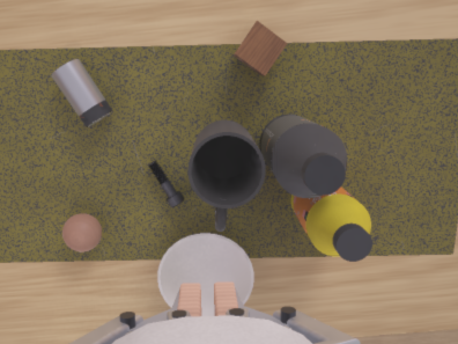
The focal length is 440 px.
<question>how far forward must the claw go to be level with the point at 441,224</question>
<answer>Around 34.5 cm.</answer>
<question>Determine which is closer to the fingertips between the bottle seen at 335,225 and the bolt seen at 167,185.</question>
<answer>The bottle.</answer>
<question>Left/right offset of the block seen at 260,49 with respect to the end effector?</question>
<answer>Right by 5.5 cm.</answer>
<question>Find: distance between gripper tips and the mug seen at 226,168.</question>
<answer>Around 34.4 cm.</answer>
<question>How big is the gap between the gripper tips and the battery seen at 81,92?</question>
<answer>Around 34.8 cm.</answer>
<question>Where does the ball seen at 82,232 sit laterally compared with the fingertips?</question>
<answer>Left by 13.1 cm.</answer>
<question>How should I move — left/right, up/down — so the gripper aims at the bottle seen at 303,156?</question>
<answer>Right by 7.7 cm, then up by 3.5 cm.</answer>
